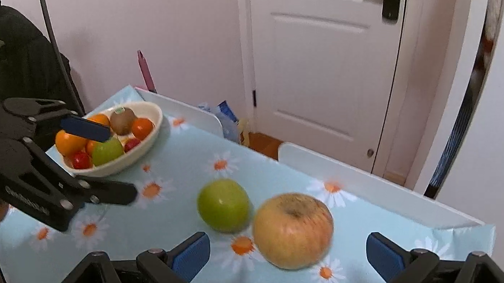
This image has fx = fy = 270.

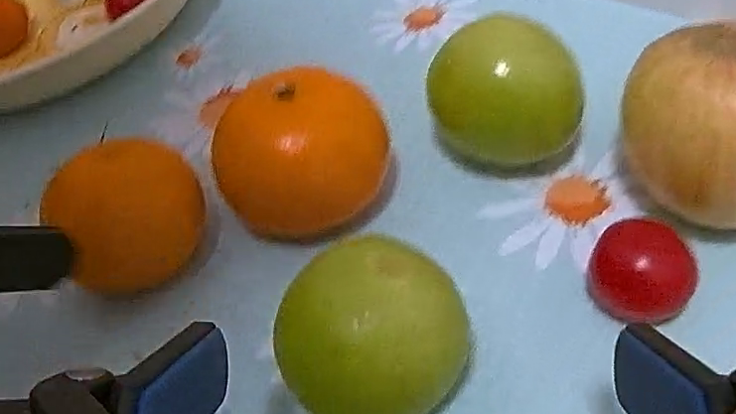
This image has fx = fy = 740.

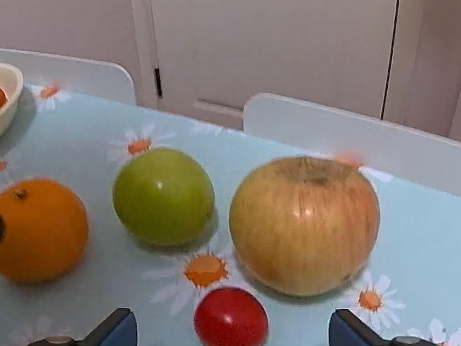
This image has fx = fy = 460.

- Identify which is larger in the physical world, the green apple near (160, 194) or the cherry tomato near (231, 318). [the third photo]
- The green apple
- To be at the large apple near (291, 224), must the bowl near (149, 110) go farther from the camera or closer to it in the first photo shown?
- Closer
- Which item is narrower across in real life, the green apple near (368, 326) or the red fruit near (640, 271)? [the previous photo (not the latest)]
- The red fruit
